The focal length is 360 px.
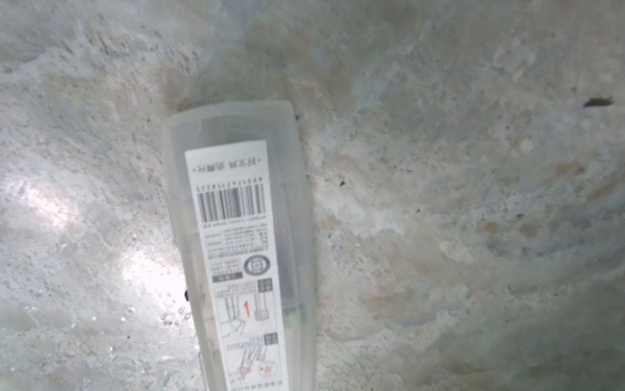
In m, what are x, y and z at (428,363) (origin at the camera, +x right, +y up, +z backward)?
(0.052, -0.074, -0.185)

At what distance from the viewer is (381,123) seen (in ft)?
0.45

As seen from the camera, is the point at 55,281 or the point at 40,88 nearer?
the point at 40,88

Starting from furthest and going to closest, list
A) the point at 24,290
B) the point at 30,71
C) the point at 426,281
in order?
the point at 426,281
the point at 24,290
the point at 30,71

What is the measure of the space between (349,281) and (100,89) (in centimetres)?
11.7

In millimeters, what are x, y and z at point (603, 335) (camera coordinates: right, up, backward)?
(134, -63, -204)

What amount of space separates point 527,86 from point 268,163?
0.314 feet

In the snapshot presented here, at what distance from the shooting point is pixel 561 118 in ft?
0.51

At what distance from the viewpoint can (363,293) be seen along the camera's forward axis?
6.35 inches

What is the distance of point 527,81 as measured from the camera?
0.476 ft

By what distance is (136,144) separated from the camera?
11.6 cm

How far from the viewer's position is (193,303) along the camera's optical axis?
0.13 m

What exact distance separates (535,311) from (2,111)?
23.0cm

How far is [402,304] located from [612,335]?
11.0 centimetres

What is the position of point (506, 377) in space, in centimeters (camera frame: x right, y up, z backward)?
(9.2, -8.4, -20.0)

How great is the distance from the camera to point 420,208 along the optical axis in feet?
0.50

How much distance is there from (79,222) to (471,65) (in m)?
0.15

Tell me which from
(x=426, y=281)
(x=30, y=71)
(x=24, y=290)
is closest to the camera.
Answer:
(x=30, y=71)

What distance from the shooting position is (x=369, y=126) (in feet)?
0.45

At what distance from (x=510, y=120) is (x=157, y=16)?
128 mm

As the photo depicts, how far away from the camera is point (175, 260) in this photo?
0.13 metres

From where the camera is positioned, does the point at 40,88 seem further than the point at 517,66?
No

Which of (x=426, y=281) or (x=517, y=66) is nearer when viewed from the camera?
(x=517, y=66)
